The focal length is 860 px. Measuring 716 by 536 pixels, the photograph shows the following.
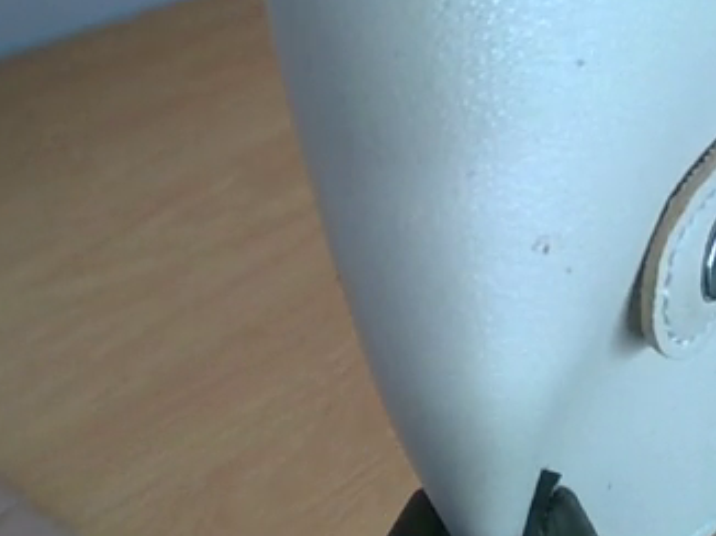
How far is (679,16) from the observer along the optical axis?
0.071 meters

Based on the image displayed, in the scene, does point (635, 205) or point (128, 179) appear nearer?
point (635, 205)

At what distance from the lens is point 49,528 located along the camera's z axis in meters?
0.452

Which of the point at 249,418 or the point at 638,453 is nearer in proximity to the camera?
the point at 638,453

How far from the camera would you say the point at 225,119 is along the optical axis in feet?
2.044

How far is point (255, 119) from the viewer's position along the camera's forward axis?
62.7cm

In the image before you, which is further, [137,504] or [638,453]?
[137,504]

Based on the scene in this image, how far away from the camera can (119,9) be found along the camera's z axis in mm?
656

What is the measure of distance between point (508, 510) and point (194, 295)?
48.3cm

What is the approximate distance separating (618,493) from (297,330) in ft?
1.495

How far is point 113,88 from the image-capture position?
622mm

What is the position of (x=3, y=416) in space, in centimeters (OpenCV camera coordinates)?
(-18.8, 7.9, 49.7)

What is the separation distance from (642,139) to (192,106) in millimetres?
578

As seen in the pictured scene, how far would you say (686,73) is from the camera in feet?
0.242

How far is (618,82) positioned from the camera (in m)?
0.069

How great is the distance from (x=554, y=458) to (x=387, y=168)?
3.6cm

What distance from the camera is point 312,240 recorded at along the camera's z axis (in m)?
0.581

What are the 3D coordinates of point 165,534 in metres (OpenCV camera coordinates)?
(-0.098, 0.139, 0.473)

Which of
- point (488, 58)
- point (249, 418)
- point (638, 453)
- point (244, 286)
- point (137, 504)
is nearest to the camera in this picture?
point (488, 58)

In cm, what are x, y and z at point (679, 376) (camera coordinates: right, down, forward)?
(3.6, 1.2, 9.3)

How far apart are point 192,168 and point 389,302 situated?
539 millimetres

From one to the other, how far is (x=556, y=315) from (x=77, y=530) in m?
0.446

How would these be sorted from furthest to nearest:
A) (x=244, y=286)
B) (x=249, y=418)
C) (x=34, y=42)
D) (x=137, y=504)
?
1. (x=34, y=42)
2. (x=244, y=286)
3. (x=249, y=418)
4. (x=137, y=504)
